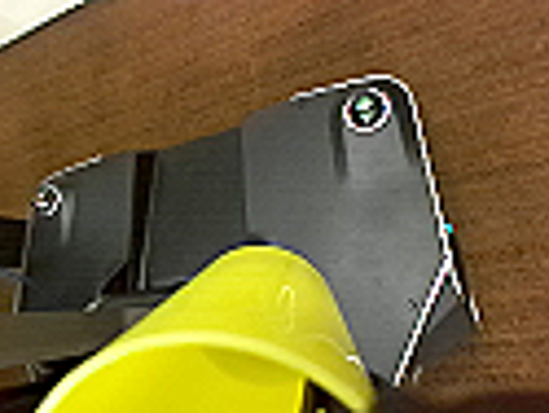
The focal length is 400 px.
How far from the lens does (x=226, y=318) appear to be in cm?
9.9

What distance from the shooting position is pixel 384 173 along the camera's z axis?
46.5 cm

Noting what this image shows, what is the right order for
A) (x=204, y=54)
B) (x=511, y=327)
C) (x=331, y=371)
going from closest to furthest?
(x=331, y=371), (x=511, y=327), (x=204, y=54)

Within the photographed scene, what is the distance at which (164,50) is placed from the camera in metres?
0.89

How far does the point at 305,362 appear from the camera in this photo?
0.279 feet

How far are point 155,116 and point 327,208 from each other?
553 mm

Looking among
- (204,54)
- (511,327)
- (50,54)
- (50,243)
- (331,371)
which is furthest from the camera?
(50,54)

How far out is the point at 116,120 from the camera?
0.96 meters

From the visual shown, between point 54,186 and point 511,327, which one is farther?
point 54,186

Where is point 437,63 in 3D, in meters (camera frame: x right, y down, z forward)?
(0.255, -0.225, 0.618)

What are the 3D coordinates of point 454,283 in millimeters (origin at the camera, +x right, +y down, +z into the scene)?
(188, 81, 412)

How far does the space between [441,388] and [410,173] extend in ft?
1.08

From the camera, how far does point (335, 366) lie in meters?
0.09

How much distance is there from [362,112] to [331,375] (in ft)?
1.44

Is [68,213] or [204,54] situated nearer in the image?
[68,213]

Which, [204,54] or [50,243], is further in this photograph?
[204,54]

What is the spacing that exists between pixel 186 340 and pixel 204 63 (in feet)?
2.77

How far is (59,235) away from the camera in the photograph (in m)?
0.66

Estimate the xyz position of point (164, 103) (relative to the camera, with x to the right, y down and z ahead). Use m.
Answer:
(-0.241, -0.228, 0.878)

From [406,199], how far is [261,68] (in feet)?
1.58

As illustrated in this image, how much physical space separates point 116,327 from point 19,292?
438 mm

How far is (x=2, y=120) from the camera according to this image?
3.652ft

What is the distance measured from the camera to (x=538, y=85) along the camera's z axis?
0.59 metres
